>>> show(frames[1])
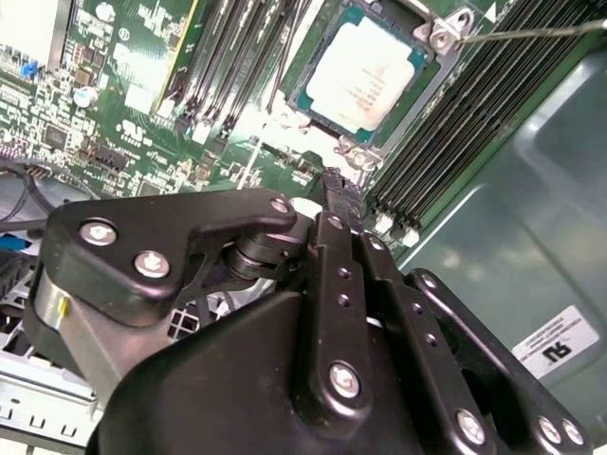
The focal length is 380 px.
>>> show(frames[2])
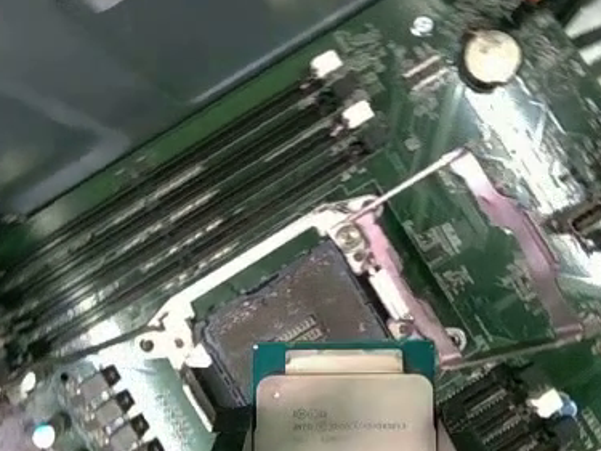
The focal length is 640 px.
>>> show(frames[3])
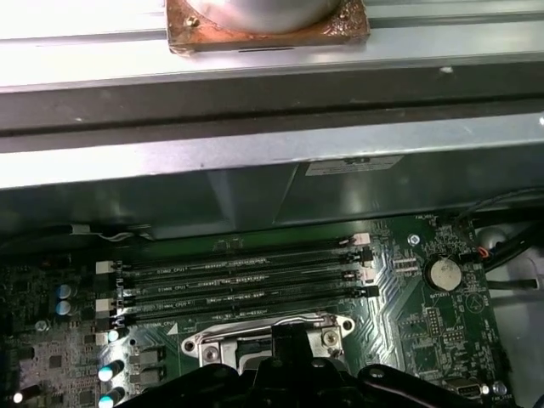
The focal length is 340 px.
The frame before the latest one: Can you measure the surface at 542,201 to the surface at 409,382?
10.8 centimeters
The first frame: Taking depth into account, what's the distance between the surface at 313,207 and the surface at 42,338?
9.3 centimeters
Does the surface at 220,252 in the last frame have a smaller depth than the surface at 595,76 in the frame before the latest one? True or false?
true
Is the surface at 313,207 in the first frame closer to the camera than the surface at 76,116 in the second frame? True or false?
true
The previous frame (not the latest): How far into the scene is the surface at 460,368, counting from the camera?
22.8 centimeters
